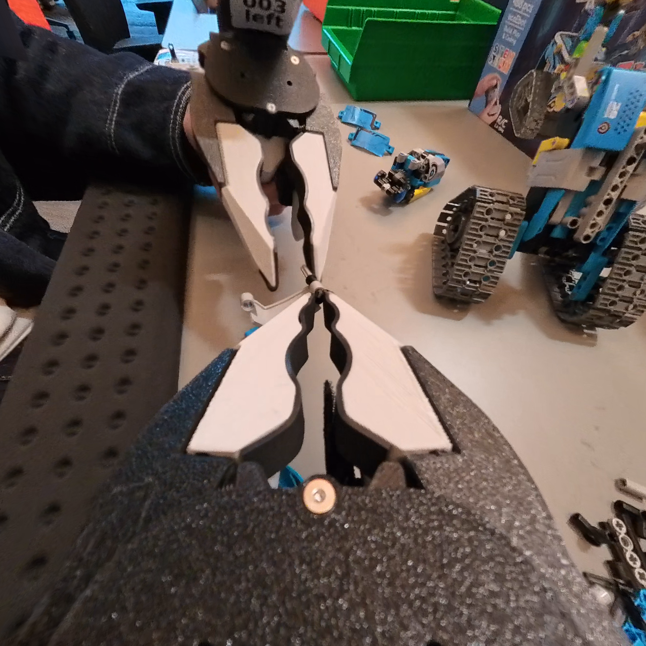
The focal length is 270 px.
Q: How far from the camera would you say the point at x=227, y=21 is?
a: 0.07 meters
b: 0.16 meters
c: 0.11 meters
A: b
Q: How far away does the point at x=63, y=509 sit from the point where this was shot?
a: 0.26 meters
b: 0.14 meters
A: b
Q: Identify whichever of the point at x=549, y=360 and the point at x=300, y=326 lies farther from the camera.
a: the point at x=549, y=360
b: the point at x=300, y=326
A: a
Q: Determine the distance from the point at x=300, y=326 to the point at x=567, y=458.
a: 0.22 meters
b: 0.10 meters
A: a
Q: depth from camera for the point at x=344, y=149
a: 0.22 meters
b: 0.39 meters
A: b
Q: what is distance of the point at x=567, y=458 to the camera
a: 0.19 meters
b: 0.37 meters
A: a
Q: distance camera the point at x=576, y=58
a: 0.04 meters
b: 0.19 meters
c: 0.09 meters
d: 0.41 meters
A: b
